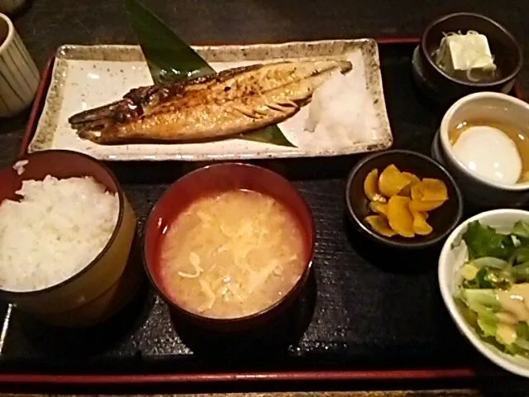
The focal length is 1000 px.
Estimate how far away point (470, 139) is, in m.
0.739
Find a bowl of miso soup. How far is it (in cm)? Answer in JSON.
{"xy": [230, 246], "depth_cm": 67.0}
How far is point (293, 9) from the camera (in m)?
0.857
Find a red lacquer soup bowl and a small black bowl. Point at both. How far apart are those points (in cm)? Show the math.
Red lacquer soup bowl: at (212, 188), depth ≈ 69.1 cm
Small black bowl: at (420, 169), depth ≈ 71.4 cm
Gap across the image ≈ 14.7 cm
Depth gap = 71.4 − 69.1 = 2.3 cm
Total distance = √(gap across the image² + depth gap²) = √(14.7² + 2.3²) = 14.9 cm
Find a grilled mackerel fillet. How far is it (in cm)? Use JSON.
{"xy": [207, 105], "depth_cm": 76.5}
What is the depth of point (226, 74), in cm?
78.3
